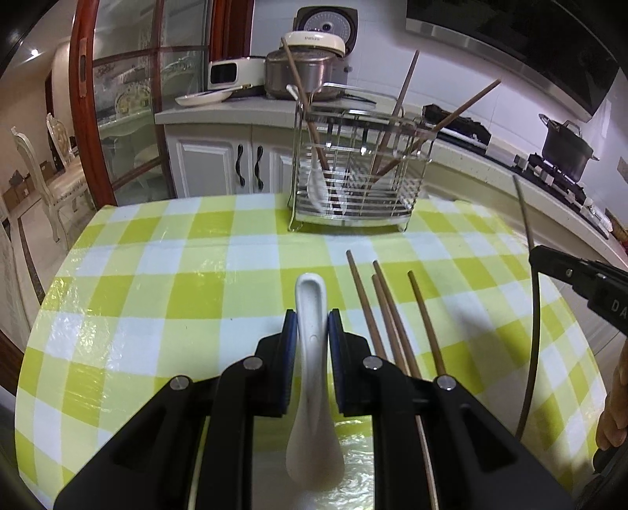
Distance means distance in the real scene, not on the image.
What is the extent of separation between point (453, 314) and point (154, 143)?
1.13 meters

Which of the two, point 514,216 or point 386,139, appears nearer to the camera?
point 386,139

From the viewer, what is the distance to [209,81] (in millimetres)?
669

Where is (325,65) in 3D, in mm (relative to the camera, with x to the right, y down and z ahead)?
(35, -581, 559)

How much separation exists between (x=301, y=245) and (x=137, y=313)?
0.19 metres

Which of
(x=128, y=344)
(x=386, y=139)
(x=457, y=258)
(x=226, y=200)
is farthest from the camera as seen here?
(x=226, y=200)

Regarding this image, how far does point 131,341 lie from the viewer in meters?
0.16

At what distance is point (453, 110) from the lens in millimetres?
736

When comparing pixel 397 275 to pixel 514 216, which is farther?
pixel 514 216

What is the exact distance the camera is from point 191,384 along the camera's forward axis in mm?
65

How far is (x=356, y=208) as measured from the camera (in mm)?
275

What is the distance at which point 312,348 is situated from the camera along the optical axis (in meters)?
0.12

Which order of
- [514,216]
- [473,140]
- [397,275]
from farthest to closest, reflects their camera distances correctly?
[473,140] > [514,216] > [397,275]

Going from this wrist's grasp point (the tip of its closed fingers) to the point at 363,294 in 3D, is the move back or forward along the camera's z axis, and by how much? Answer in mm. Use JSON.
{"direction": "forward", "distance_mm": 99}

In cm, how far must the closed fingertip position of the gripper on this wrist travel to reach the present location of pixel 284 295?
9.6

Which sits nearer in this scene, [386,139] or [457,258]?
[386,139]

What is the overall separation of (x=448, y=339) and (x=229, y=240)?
0.26 metres

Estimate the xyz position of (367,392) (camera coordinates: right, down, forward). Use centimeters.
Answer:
(1.7, 4.3, 6.9)

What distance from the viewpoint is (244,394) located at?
6.3 centimetres

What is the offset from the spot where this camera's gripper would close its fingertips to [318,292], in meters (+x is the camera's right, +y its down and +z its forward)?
(0.003, -0.016, 0.003)

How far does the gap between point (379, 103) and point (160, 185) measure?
1.02 metres

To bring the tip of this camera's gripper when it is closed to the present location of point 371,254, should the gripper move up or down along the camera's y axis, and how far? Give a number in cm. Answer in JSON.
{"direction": "up", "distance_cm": 3.9}

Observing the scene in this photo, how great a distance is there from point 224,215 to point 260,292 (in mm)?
142

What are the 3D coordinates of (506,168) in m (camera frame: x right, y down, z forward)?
(0.448, -0.209, 0.399)

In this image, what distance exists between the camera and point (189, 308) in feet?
0.65

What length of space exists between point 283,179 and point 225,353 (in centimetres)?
52.5

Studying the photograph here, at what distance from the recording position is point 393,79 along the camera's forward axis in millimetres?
755
